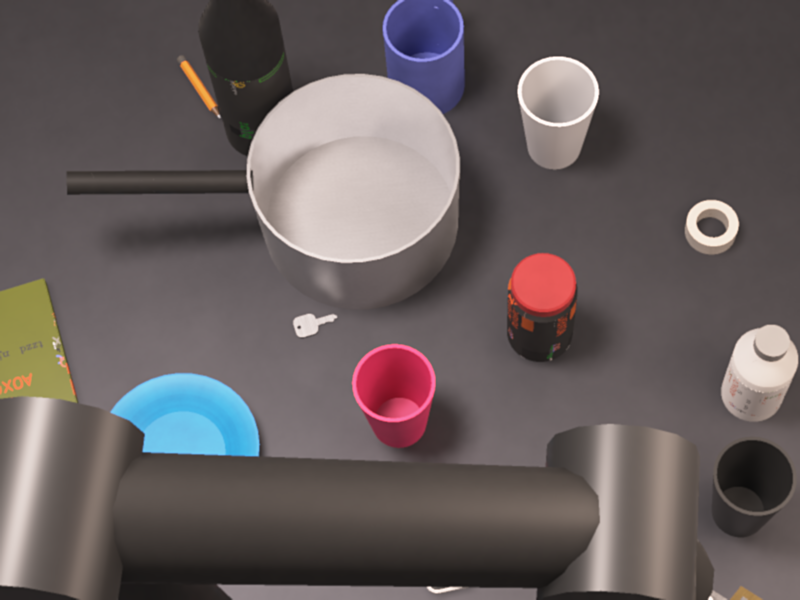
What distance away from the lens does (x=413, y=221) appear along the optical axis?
68.12 inches

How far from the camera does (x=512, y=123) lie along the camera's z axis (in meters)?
1.775

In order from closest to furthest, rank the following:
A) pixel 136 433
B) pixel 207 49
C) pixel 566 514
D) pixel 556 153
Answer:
pixel 136 433, pixel 566 514, pixel 207 49, pixel 556 153

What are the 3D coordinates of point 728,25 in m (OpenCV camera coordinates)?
(0.341, -0.285, 1.810)

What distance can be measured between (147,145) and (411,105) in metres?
0.288

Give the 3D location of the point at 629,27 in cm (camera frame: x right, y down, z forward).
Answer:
(23.9, -28.4, 181.5)

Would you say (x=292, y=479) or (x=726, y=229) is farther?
(x=726, y=229)

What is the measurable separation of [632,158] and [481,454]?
348 mm

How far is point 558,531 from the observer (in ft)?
3.354

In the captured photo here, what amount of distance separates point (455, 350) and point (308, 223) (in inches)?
7.85

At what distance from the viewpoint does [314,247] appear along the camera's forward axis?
172.3 centimetres

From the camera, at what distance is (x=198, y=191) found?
1.630m

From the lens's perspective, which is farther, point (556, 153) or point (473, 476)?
point (556, 153)

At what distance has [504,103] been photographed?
1.785 metres

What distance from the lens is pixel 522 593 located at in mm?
1578

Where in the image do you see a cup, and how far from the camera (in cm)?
(750, 485), 159.6 cm

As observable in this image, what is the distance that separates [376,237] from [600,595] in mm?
753

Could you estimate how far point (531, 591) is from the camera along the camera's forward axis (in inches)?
62.13
